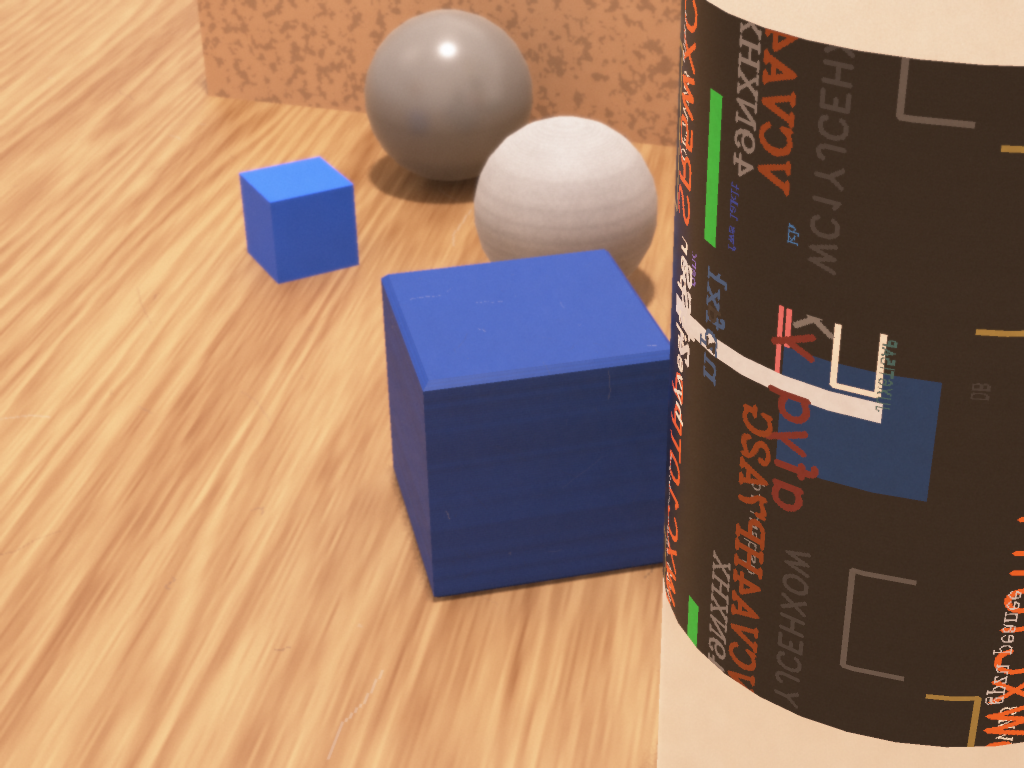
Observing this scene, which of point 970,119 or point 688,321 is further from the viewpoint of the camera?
point 688,321

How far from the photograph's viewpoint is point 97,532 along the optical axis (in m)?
0.281

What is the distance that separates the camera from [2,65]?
50.8 centimetres

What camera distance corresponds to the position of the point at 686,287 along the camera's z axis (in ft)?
0.564

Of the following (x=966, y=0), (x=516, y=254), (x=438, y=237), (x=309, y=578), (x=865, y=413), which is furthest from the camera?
(x=438, y=237)

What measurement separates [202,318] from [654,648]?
14.6cm

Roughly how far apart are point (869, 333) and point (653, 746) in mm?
99

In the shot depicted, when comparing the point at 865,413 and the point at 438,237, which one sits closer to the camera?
the point at 865,413

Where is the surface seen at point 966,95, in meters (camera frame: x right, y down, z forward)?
(0.039, -0.025, 0.138)

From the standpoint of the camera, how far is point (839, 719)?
0.174 metres

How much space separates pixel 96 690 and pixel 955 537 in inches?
5.51

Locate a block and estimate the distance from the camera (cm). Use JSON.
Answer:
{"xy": [527, 419], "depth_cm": 24.9}

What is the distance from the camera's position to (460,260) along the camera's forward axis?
37.5 centimetres

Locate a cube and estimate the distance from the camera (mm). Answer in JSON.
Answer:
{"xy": [299, 219], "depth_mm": 362}

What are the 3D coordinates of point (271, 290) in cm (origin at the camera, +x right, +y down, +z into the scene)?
(-5.4, -2.1, 36.4)

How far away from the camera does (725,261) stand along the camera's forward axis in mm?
162

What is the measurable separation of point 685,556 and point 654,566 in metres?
0.085

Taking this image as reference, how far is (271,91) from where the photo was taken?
0.471 metres

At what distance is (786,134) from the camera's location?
0.488 ft
